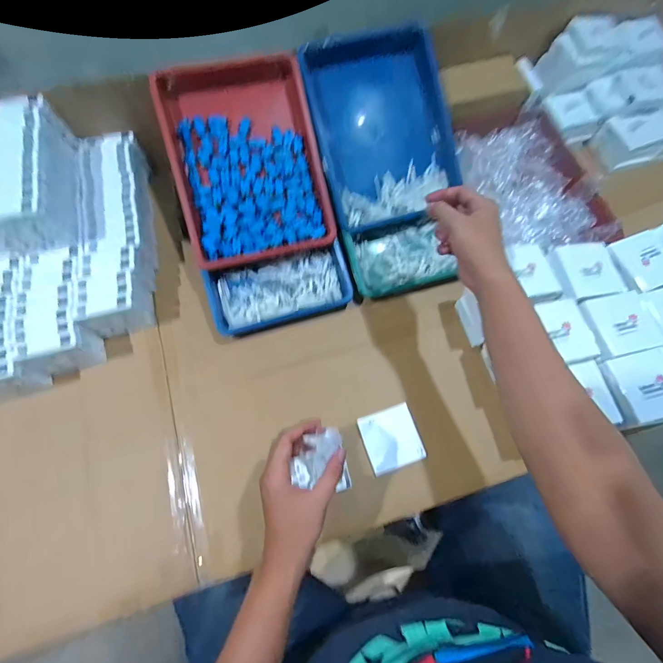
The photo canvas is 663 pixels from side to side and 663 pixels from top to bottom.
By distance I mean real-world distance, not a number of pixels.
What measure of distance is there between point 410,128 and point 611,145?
0.437 metres

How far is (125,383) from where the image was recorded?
0.595 metres

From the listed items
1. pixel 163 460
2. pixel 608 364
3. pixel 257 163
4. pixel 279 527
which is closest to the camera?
pixel 279 527

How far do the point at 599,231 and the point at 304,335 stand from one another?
0.583 m

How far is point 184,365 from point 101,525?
259 mm

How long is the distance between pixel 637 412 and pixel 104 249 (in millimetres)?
793

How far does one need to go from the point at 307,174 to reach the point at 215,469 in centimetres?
51.0

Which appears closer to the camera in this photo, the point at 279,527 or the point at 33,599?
the point at 279,527

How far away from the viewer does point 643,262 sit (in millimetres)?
525

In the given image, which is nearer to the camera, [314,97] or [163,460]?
[163,460]

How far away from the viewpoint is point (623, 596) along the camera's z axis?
298mm

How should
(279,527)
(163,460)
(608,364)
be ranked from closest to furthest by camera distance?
(279,527)
(608,364)
(163,460)

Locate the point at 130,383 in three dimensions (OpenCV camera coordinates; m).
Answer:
(-0.331, 0.086, 0.594)

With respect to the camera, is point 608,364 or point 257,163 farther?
point 257,163

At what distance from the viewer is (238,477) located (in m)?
0.560

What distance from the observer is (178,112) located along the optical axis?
0.593 metres

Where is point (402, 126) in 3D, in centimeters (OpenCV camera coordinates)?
(13.1, -38.0, 66.8)

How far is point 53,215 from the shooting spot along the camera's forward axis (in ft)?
1.715

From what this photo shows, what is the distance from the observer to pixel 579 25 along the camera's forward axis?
68.9cm

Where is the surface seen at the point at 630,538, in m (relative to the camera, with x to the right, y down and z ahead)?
(0.250, 0.173, 0.301)

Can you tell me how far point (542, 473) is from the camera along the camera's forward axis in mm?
370

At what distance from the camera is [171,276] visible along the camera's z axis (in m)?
0.660

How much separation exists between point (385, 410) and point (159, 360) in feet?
1.270
